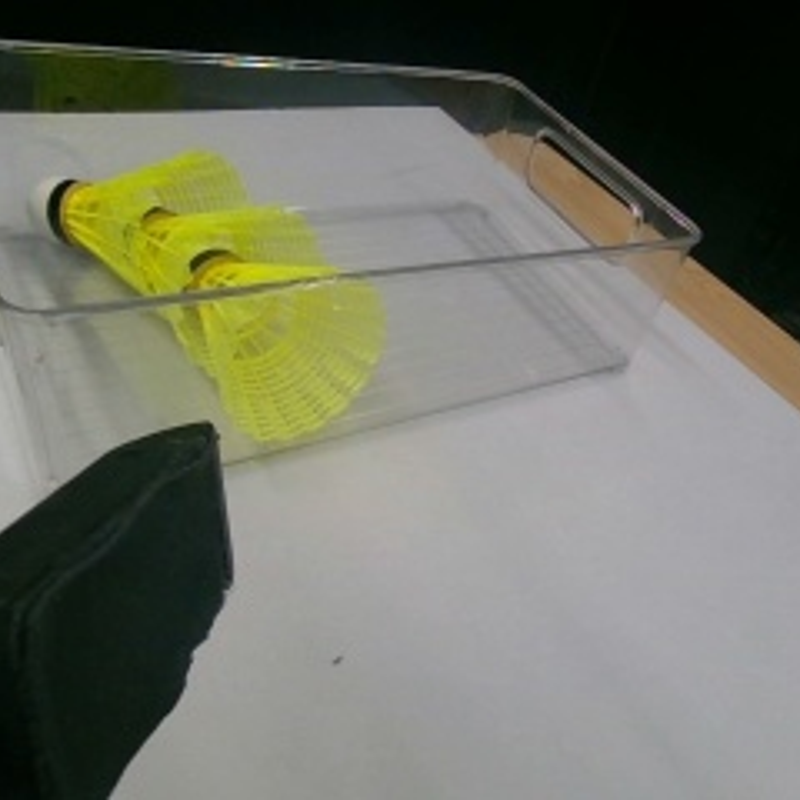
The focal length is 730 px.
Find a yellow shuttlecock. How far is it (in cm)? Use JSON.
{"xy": [285, 341], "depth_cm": 21.9}
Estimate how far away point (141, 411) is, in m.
0.210
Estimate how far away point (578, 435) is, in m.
0.315
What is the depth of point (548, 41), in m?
1.273
